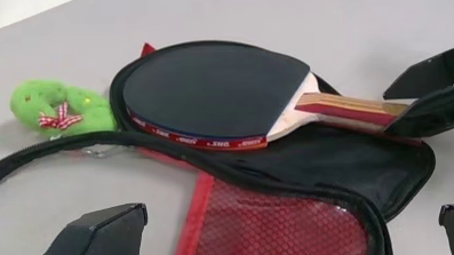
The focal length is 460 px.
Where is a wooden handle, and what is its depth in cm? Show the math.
Pixel: (316, 103)
Edges: (298, 102), (396, 115)
Span in the image = √((396 − 298)² + (115 − 102)²) = 99 px
Physical span ≈ 7.3 cm
Distance from the camera = focal length × physical span ÷ span in the image = 460 × 7.3 ÷ 99 = 33.9 cm
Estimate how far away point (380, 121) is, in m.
0.325
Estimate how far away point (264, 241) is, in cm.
25.8
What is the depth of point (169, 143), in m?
0.312
